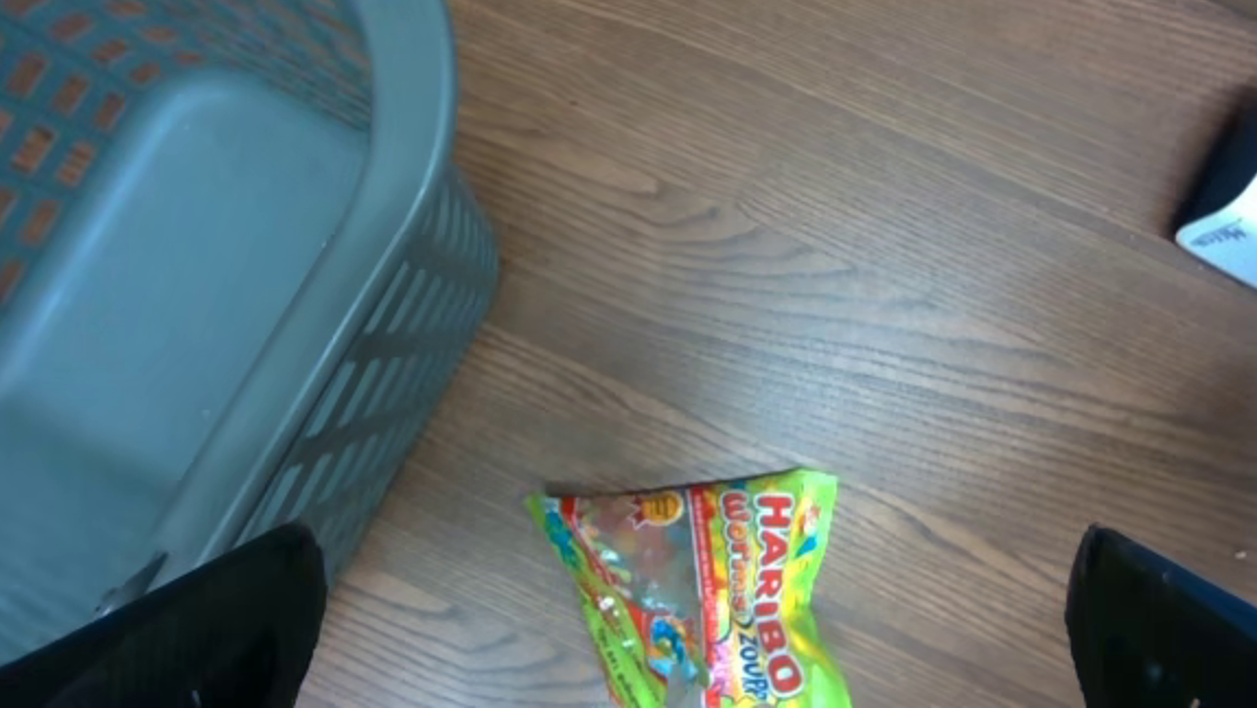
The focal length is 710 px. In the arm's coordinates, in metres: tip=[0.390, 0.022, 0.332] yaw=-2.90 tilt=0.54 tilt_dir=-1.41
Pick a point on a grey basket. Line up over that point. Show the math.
Grey basket: pixel (239, 248)
Spot straight below the gripper: (661, 415)
Offset right in the image ≈ -0.260 m
Offset up in the image ≈ 0.098 m
Image right, in the arm's axes = (cos(yaw), sin(yaw)) = (cos(-2.90), sin(-2.90)) = (-0.971, -0.239)
Image up, in the arm's axes = (-sin(yaw), cos(yaw)) = (0.239, -0.971)
Move = offset right * image right + offset up * image up = -0.260 * (-0.971, -0.239) + 0.098 * (0.239, -0.971) = (0.276, -0.033) m
Goal = tip + move = (0.390, 0.022) + (0.276, -0.033) = (0.666, -0.011) m
Length of the move = sqrt(0.276^2 + (-0.033)^2) = 0.278 m
Lined up before moving (within 0.02 m)? 0.278 >= 0.02, so no
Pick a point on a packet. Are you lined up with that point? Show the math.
Packet: pixel (693, 557)
Spot straight below the gripper: (661, 415)
Offset right in the image ≈ 0.018 m
Offset up in the image ≈ -0.074 m
Image right, in the arm's axes = (cos(yaw), sin(yaw)) = (cos(-2.90), sin(-2.90)) = (-0.971, -0.239)
Image up, in the arm's axes = (-sin(yaw), cos(yaw)) = (0.239, -0.971)
Move = offset right * image right + offset up * image up = 0.018 * (-0.971, -0.239) + (-0.074) * (0.239, -0.971) = (-0.035, 0.068) m
Goal = tip + move = (0.390, 0.022) + (-0.035, 0.068) = (0.355, 0.090) m
Length of the move = sqrt((-0.035)^2 + 0.068^2) = 0.076 m
Lined up (within 0.02 m)? 0.076 >= 0.02, so no
